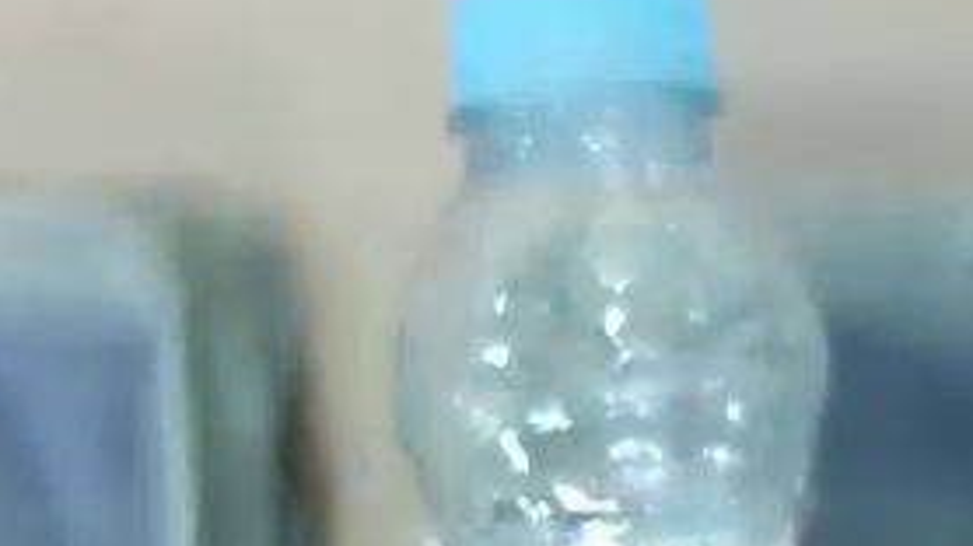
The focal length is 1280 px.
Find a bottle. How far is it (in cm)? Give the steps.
Pixel: (610, 390)
Opposite edges: (439, 540), (792, 540)
Span in the image = 792 - 439 = 353 px
True span ≈ 3.5 cm
Distance = focal length · true span / span in the image = 1280 · 3.5 / 353 = 12.7 cm
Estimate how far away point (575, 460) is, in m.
0.120
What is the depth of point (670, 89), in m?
0.130
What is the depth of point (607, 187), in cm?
12.6
